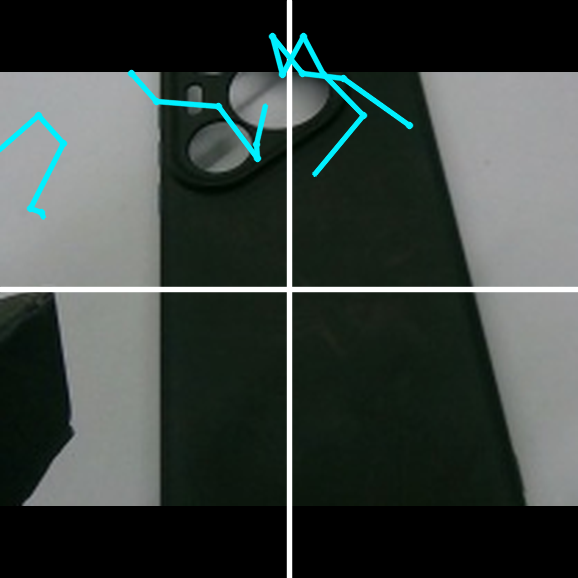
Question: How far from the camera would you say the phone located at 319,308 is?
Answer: 15.2 centimetres

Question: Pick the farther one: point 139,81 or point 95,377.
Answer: Point 139,81

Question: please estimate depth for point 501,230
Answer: 16.7 centimetres

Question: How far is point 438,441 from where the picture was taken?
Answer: 13.7 centimetres

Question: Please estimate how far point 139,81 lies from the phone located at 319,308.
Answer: 10.6 centimetres

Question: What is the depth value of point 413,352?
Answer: 14.5 centimetres

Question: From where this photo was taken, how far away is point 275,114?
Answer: 19.0 centimetres

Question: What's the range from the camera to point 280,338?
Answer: 15.0 centimetres

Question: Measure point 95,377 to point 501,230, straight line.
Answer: 11.8 centimetres

